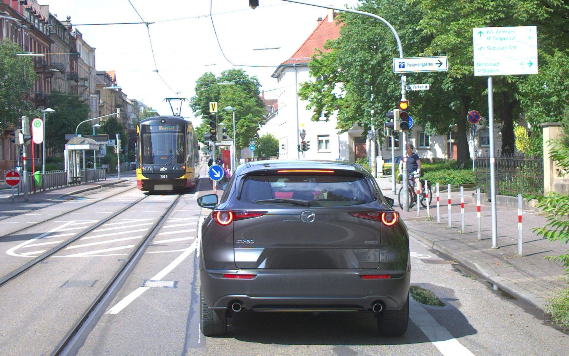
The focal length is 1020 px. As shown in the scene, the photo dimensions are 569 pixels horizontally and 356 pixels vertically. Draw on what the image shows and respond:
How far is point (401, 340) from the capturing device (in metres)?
8.15

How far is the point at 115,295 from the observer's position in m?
11.3

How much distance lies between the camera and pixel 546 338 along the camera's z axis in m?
9.10

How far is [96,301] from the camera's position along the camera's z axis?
1097cm

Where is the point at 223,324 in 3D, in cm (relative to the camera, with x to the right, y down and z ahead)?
(-49, 124, 847)

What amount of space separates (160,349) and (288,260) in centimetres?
125

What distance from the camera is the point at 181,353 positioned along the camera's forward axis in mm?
8114

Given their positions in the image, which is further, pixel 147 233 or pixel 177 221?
pixel 177 221

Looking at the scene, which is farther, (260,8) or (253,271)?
(260,8)

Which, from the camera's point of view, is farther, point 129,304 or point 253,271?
point 129,304

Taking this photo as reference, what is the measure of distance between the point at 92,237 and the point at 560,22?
25431 millimetres

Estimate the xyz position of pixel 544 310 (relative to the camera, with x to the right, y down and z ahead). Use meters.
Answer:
(2.80, 1.45, 10.86)

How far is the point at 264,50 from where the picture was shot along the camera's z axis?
62493 millimetres

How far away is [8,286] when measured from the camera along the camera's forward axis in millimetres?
12626

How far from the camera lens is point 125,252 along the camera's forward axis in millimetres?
16759

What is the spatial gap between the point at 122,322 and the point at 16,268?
549cm

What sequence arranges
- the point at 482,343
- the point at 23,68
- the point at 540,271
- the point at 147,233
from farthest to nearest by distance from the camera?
the point at 23,68 > the point at 147,233 > the point at 540,271 > the point at 482,343

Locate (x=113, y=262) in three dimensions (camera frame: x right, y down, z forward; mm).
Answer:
(-2497, 1299, 15029)

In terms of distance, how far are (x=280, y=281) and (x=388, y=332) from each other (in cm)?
112

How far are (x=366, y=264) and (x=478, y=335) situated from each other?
1.78 metres

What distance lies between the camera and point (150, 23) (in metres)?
31.1

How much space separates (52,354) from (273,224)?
202cm

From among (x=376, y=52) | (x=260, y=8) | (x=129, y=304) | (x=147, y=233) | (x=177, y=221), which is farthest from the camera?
(x=376, y=52)
